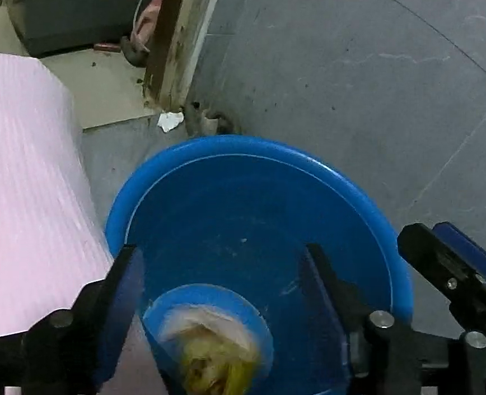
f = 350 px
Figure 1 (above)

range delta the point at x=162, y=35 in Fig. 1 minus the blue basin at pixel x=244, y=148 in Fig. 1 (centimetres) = 48
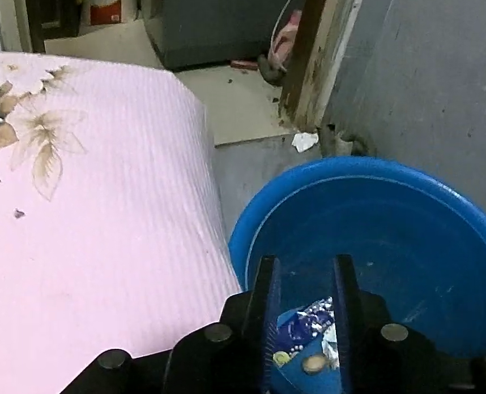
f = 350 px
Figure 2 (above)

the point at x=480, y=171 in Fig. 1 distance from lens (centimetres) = 48
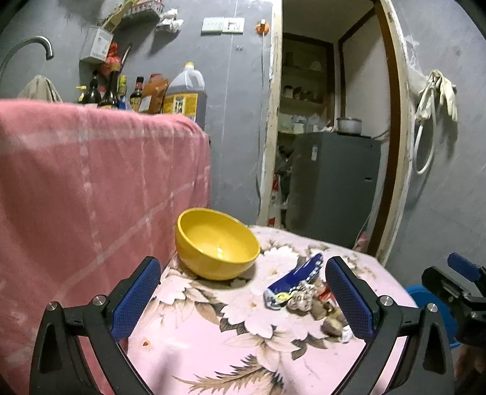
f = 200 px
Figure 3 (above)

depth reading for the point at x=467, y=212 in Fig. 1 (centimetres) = 52
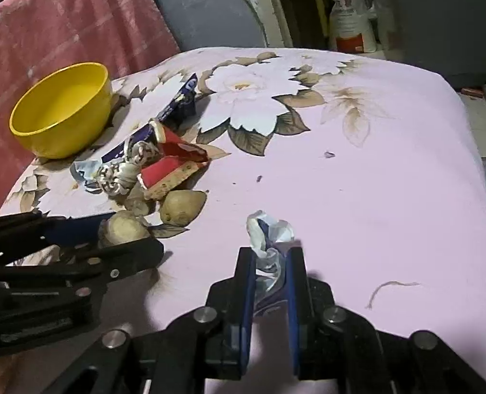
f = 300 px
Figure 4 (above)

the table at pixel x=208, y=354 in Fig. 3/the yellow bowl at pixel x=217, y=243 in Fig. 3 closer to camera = table
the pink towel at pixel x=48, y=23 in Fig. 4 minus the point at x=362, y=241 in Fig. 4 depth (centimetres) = 18
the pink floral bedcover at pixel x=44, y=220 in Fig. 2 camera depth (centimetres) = 16
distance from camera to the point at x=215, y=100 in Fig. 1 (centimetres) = 97
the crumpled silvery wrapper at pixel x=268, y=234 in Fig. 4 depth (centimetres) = 13
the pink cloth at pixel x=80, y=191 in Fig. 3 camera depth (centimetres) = 11
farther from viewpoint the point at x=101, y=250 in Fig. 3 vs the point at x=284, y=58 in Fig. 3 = point at x=284, y=58 in Fig. 3
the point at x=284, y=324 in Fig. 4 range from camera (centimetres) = 12
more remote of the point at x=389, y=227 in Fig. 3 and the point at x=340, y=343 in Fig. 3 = point at x=389, y=227 in Fig. 3
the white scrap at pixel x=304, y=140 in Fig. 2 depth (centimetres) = 93
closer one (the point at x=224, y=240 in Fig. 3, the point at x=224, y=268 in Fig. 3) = point at x=224, y=268 in Fig. 3
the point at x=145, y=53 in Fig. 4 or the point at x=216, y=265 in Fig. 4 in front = point at x=216, y=265 in Fig. 4
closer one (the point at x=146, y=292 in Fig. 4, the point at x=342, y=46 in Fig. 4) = point at x=146, y=292 in Fig. 4
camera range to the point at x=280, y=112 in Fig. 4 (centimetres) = 22
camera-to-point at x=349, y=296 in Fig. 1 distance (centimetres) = 9
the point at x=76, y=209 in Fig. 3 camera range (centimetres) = 11
